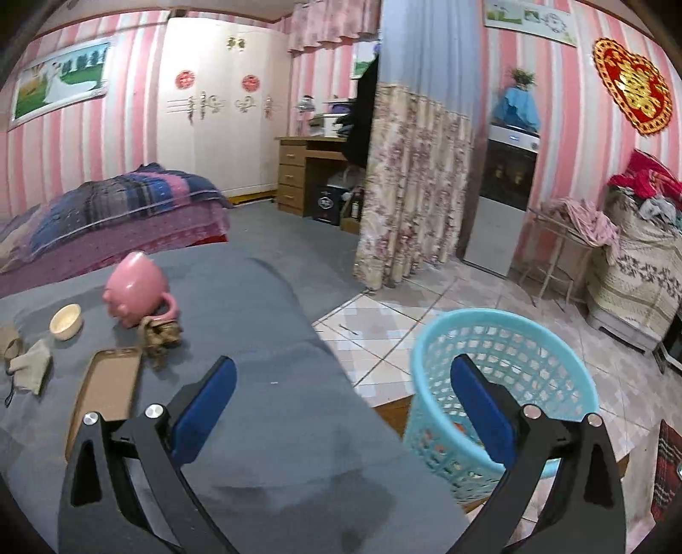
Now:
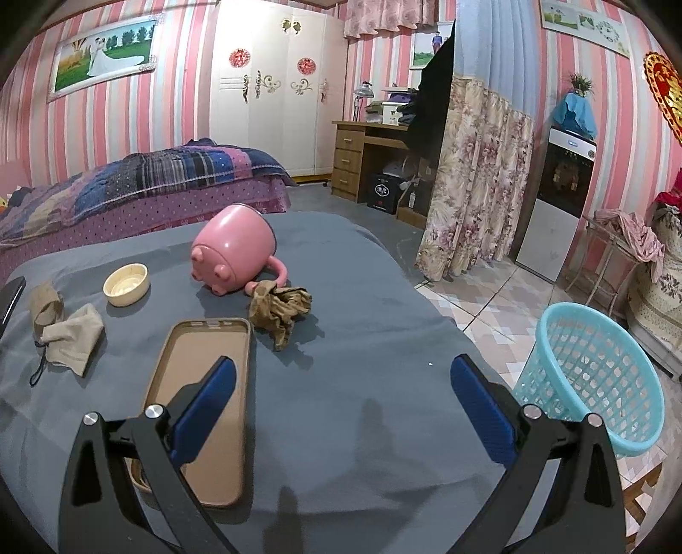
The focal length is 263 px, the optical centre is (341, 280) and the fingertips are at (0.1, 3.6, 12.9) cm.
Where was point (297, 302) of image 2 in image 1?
[169, 332]
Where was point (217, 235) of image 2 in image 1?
[118, 280]
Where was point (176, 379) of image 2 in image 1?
[97, 395]
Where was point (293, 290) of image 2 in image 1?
[166, 323]
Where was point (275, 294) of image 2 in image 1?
[151, 327]
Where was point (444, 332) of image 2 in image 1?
[296, 353]
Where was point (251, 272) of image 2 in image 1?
[146, 308]
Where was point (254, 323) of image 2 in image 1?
[143, 350]
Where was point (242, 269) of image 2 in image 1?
[138, 307]
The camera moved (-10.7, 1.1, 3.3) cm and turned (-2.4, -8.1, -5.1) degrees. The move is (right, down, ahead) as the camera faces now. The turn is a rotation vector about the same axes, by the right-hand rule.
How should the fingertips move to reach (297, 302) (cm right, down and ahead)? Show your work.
Match in image 1: (169, 332)
Lens distortion: too large to triangulate
Depth ≈ 20.7 cm
Right of the camera = (x - centre x) × depth / focal length = (297 - 341) × 20.7 / 263 = -3.5 cm
Down from the camera = (y - centre y) × depth / focal length = (302 - 280) × 20.7 / 263 = 1.7 cm
From the fingertips = (right, down, depth) - fingertips = (-3.5, 1.7, 20.7) - (0.1, 3.6, 12.9) = (-3.6, -1.9, 7.8) cm
Between the fingers? no
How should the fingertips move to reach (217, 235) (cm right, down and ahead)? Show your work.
Match in image 1: (118, 280)
Lens distortion: too large to triangulate
Depth ≈ 22.3 cm
Right of the camera ≈ -11.6 cm
Down from the camera ≈ -4.1 cm
From the fingertips = (right, down, depth) - fingertips = (-11.6, -4.1, 22.3) - (0.1, 3.6, 12.9) = (-11.7, -7.7, 9.4) cm
Between the fingers? no
